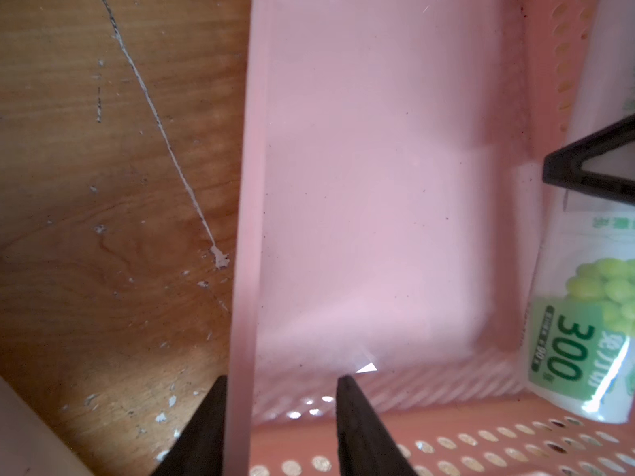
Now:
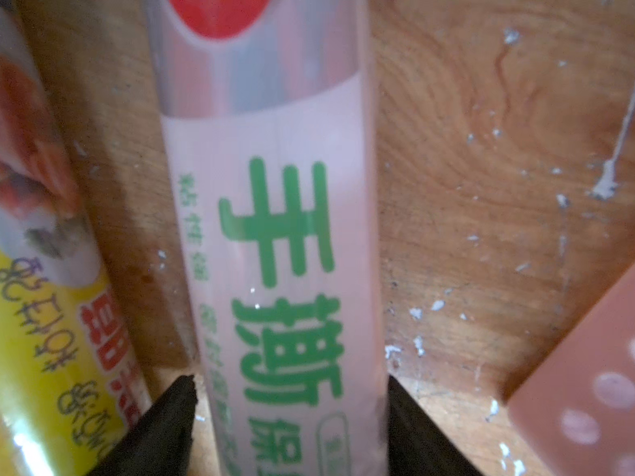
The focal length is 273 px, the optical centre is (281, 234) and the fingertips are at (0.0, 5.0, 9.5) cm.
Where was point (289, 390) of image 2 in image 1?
out of view
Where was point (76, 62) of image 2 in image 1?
out of view
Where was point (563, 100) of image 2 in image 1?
[159, 237]
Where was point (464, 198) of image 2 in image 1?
[139, 327]
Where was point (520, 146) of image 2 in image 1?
[152, 275]
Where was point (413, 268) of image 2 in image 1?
[136, 392]
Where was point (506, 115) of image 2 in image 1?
[130, 267]
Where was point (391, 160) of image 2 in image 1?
[68, 343]
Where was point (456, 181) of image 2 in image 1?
[125, 322]
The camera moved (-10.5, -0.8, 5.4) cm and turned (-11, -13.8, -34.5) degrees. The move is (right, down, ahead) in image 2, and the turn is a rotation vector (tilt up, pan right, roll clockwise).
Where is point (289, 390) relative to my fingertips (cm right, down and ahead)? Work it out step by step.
Same point in image 1: out of view, so can't triangulate
Depth ≈ 5.3 cm
Right of the camera ≈ 0.2 cm
Down from the camera ≈ 2.9 cm
From the fingertips = (right, down, depth) - fingertips = (0.2, 2.9, 5.3) - (0.0, 5.0, 9.5) = (0.2, -2.1, -4.2) cm
Is that point where the fingertips would close? no
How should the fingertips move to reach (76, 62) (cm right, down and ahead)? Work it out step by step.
Same point in image 1: out of view, so can't triangulate
Depth ≈ 8.5 cm
Right of the camera ≈ -6.4 cm
Down from the camera ≈ -5.0 cm
From the fingertips = (right, down, depth) - fingertips = (-6.4, -5.0, 8.5) - (0.0, 5.0, 9.5) = (-6.4, -10.0, -1.0) cm
Is that point where the fingertips would close? no
